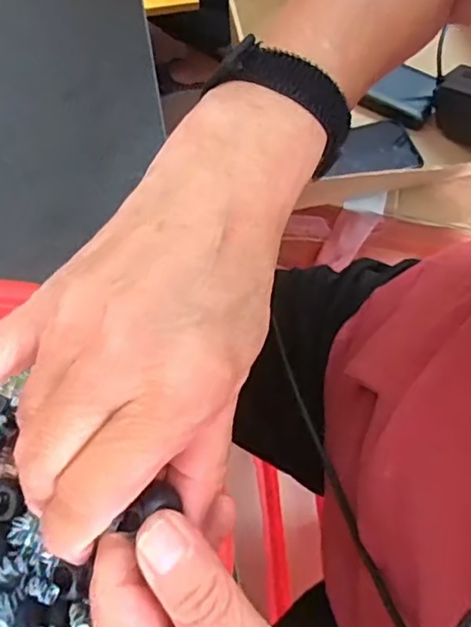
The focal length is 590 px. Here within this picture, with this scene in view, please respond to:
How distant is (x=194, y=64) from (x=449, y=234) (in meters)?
0.70

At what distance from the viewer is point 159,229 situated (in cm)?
18.9

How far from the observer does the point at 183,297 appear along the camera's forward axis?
176mm

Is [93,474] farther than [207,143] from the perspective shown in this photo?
No

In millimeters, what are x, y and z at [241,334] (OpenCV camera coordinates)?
(2, 4, 186)

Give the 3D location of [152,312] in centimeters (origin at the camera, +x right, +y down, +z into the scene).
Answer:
(-2.4, -0.2, 17.2)

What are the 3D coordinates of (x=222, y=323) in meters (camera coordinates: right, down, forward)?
(-0.004, 0.001, 0.180)

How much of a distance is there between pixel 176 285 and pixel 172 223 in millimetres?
24

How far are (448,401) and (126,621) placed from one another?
0.19 m

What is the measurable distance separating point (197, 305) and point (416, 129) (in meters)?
0.60

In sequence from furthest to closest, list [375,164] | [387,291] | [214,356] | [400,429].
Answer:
[375,164] → [387,291] → [400,429] → [214,356]

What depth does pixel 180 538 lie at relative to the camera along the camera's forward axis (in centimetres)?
19.4

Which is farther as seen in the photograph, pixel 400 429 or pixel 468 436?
pixel 400 429

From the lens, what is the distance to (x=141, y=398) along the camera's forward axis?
17.2 centimetres

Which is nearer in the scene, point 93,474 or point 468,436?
point 93,474

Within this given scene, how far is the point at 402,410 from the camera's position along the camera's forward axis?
35.2cm

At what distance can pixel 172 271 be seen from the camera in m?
0.18

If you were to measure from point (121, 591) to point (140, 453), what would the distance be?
0.05 meters

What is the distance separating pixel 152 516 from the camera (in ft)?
0.64

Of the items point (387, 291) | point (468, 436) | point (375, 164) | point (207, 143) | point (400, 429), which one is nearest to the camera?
point (207, 143)

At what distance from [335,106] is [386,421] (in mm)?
208

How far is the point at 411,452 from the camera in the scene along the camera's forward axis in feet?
1.13

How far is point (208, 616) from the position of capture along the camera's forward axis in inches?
7.45
